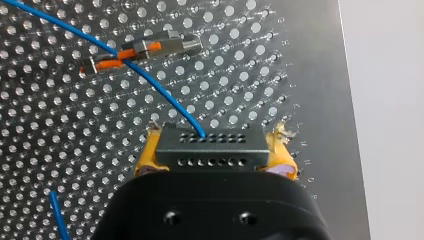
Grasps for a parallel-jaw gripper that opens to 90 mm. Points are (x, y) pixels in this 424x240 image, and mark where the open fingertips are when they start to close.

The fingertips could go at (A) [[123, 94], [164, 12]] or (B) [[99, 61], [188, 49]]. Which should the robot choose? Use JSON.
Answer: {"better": "A", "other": "too_narrow"}

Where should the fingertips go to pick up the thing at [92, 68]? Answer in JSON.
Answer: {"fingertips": [[128, 93], [155, 8]]}

